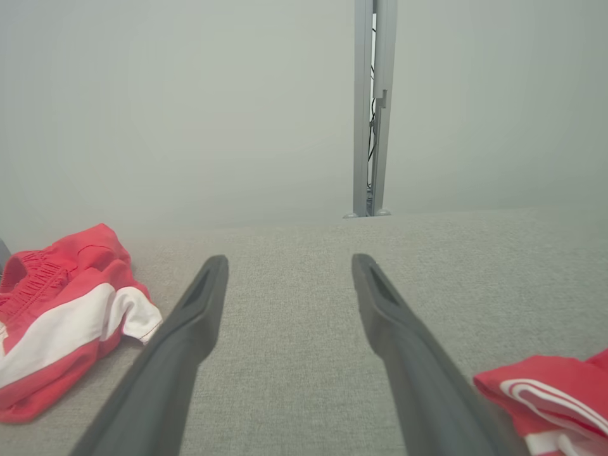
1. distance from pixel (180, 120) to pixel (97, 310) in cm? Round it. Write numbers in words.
fifty-one centimetres
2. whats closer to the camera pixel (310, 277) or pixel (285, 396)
pixel (285, 396)
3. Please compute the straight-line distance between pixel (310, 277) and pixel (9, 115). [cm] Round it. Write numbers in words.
seventy-seven centimetres
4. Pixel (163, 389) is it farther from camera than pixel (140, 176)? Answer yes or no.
no
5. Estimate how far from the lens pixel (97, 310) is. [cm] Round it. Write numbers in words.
twenty-two centimetres
